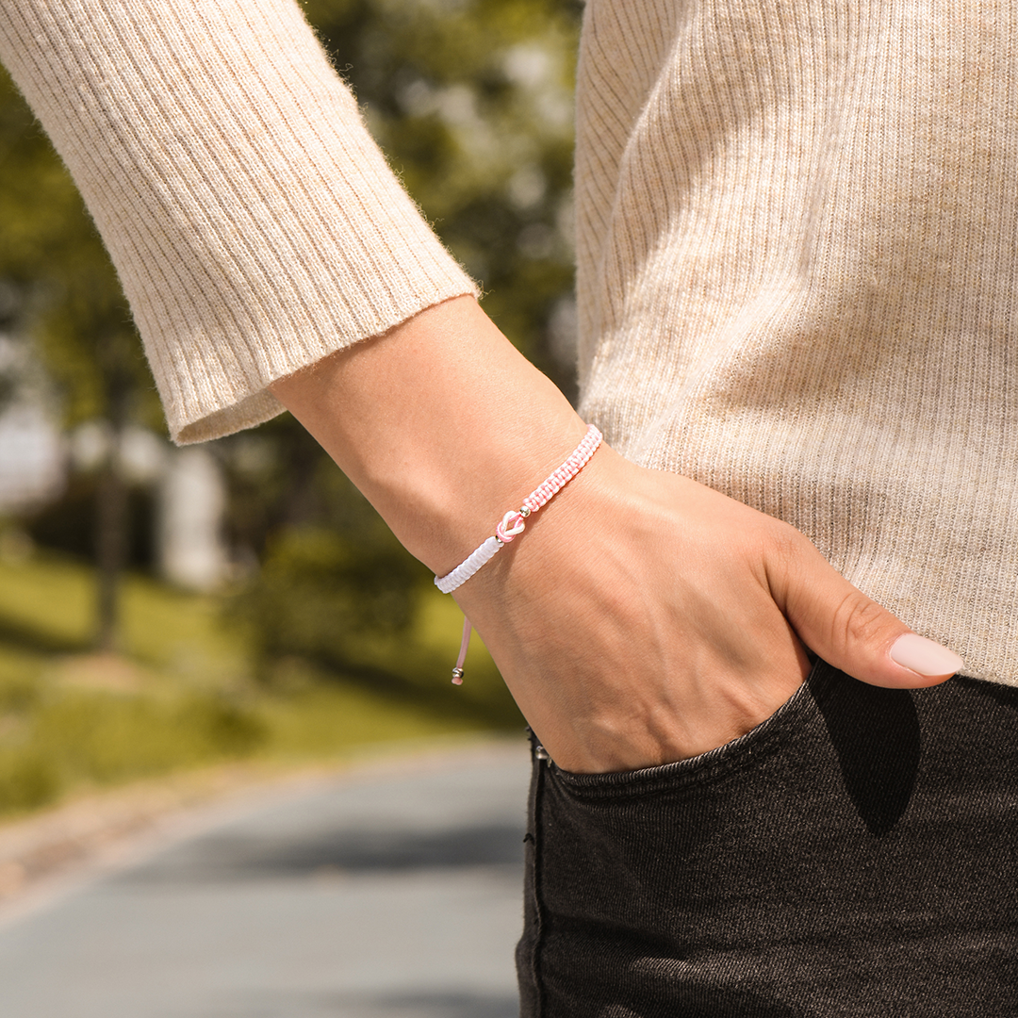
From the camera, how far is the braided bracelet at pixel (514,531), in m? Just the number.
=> 0.542
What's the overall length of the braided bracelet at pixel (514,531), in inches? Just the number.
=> 3.0
